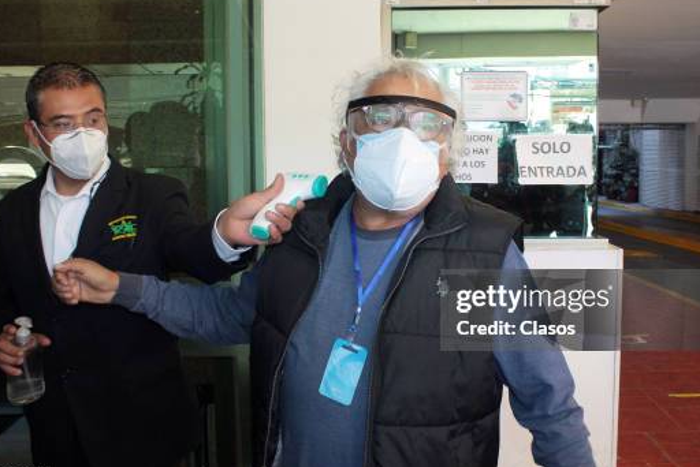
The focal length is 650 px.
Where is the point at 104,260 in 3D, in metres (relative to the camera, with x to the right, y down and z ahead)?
(-0.73, 0.08, 1.96)

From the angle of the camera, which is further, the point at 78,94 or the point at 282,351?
the point at 78,94

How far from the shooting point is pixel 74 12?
2796 millimetres

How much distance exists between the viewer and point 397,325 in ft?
4.76

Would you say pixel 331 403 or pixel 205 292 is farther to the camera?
pixel 205 292

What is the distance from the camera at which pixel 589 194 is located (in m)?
3.37

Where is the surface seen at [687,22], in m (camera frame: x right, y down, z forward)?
(4.50, -2.82, 8.50)

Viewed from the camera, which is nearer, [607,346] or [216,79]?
[216,79]

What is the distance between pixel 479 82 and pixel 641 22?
6.37m

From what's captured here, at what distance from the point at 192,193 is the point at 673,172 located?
69.1 feet

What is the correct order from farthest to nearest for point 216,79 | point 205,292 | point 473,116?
point 473,116
point 216,79
point 205,292

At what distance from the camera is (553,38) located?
3.31 metres

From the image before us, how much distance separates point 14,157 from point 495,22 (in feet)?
7.58

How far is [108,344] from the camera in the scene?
6.47 feet

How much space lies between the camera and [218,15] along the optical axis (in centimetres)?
286

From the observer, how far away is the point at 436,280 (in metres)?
1.48

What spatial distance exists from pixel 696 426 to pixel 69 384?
417cm

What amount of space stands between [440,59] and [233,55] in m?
1.11

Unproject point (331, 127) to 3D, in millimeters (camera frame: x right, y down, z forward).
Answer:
(-85, -491, 2999)

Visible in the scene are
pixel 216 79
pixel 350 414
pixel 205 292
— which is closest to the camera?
pixel 350 414

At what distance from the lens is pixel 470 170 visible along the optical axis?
3402 millimetres

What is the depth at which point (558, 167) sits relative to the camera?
132 inches

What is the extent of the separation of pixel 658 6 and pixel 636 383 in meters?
4.71
